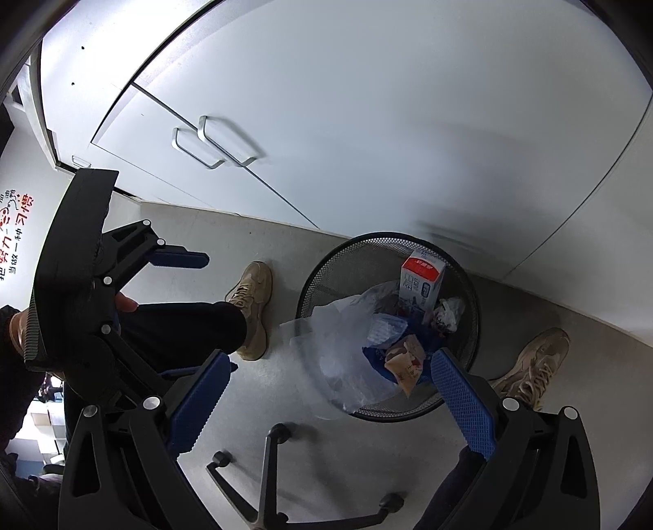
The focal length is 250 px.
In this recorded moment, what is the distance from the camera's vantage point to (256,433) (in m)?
0.69

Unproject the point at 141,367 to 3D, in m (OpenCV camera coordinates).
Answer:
(-0.104, 0.049, 0.105)

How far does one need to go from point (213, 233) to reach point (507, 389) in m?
1.00

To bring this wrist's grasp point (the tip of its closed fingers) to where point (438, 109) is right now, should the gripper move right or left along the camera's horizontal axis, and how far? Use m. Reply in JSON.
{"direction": "right", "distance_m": 0.071}

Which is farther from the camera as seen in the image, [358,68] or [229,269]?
[229,269]

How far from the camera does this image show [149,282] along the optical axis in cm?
103.6

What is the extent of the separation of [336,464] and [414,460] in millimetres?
220

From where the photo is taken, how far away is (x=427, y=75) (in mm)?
102

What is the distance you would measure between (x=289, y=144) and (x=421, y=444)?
682mm

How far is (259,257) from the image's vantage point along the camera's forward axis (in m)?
0.77

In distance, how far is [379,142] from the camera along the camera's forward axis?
0.632ft

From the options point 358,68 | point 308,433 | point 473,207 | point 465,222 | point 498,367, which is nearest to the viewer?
point 358,68

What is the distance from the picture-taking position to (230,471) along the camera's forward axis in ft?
2.33

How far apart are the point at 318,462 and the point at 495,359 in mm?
555

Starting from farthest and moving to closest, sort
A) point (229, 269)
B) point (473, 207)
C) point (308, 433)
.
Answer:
point (229, 269)
point (308, 433)
point (473, 207)

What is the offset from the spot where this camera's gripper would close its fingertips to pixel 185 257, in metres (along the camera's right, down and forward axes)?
(-0.114, -0.054, 0.046)

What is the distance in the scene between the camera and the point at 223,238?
33.69 inches

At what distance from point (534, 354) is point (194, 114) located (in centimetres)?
60.9

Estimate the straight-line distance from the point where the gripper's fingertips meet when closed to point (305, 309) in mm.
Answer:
212

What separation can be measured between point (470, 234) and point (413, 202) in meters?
0.09

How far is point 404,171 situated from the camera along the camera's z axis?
0.22 m

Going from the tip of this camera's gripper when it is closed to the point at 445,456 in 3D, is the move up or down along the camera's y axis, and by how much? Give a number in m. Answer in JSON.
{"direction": "down", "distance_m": 0.413}

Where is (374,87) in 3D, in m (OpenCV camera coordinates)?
(0.029, -0.128, 0.130)

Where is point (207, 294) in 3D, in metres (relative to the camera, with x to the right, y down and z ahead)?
(-0.442, 0.051, 0.843)

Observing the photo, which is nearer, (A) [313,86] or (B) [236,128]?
(A) [313,86]

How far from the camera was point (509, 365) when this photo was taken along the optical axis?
37.4 cm

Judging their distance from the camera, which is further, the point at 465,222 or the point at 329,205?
the point at 329,205
